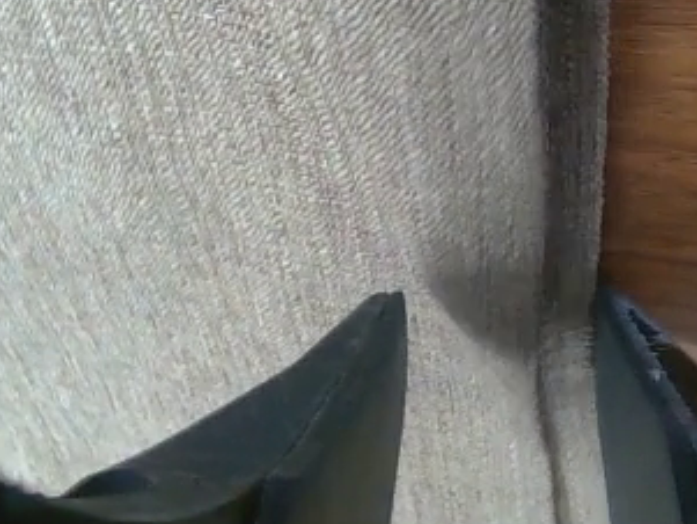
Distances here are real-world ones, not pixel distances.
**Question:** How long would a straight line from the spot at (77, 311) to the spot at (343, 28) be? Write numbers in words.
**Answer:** one hundred seventeen millimetres

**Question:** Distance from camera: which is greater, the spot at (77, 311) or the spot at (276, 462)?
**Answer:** the spot at (77, 311)

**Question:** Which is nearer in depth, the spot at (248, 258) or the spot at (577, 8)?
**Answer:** the spot at (577, 8)

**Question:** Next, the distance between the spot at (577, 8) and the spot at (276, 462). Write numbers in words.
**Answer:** sixty-eight millimetres

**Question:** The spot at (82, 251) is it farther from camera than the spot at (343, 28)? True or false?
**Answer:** true

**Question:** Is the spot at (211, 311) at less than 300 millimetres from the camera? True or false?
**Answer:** true

